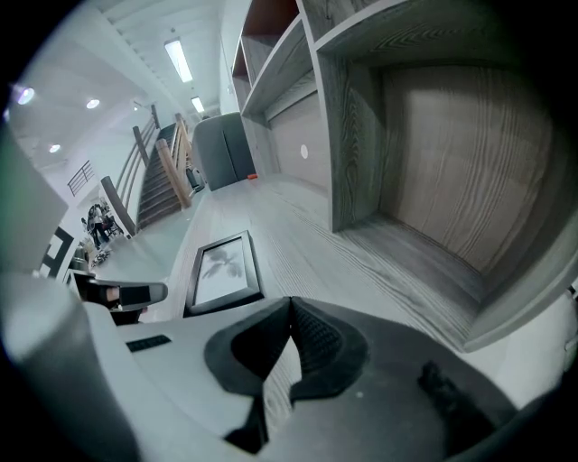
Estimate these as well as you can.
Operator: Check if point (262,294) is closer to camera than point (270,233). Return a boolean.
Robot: true
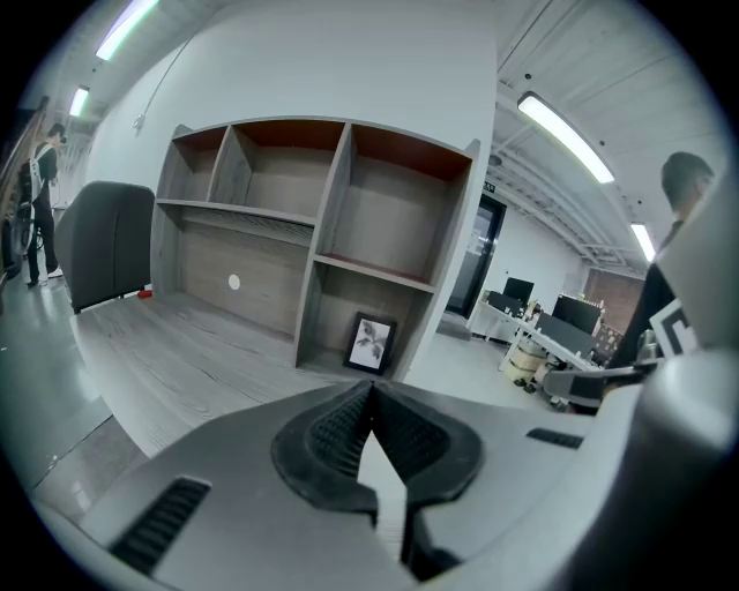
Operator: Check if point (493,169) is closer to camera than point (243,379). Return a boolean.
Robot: false
